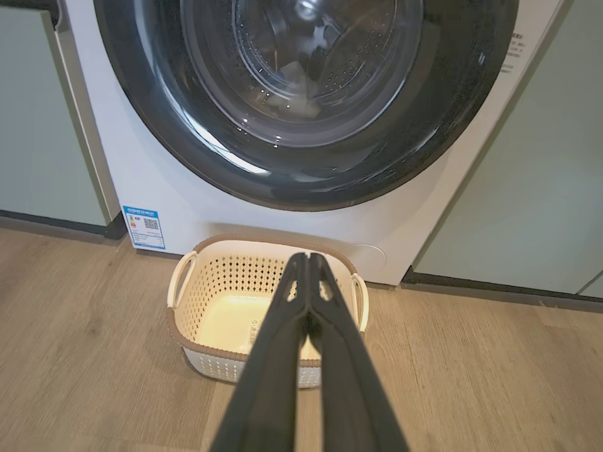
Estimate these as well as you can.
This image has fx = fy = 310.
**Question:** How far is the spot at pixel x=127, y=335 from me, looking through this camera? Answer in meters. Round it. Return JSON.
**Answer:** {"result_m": 0.56}

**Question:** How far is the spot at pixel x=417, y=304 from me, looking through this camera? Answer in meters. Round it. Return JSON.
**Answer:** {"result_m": 0.70}

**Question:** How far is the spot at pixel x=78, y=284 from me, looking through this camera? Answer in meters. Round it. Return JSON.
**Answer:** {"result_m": 0.64}

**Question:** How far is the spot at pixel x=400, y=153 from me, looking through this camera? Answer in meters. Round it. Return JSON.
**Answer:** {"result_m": 0.42}

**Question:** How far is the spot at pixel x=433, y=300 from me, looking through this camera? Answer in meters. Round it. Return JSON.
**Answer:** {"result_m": 0.71}

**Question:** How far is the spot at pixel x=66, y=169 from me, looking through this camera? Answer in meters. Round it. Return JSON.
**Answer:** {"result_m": 0.54}

